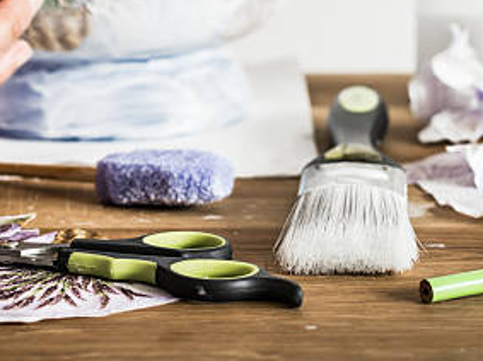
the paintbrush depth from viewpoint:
0.803 m
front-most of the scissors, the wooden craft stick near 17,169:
the scissors
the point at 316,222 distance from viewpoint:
0.794 m
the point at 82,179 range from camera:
0.911 m
